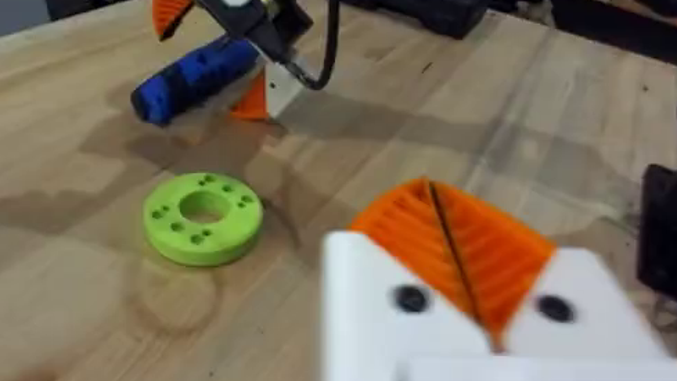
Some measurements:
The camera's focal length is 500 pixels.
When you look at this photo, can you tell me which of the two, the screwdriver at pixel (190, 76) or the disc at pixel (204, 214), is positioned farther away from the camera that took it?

the screwdriver

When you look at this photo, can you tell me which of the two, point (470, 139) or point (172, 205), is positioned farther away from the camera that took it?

point (470, 139)

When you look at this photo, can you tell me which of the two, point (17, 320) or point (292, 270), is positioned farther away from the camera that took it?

point (292, 270)

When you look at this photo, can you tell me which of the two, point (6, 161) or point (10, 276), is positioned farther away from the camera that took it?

point (6, 161)

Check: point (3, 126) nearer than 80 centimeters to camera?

yes

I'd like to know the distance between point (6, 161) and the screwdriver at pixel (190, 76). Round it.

19 centimeters

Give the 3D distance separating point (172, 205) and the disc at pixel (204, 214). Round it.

3 centimeters

